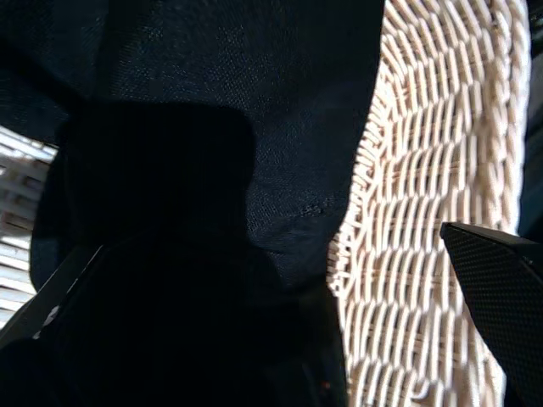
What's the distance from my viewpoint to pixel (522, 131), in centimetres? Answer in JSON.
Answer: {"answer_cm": 13.7}
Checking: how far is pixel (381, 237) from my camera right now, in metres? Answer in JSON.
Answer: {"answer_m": 0.157}
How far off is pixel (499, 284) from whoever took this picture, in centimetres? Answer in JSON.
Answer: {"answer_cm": 7.7}
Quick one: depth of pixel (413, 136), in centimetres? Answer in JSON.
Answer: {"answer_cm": 16.2}
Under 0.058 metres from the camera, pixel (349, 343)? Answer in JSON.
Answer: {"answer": false}
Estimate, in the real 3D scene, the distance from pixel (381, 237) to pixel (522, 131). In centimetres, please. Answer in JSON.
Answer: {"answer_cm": 7.3}
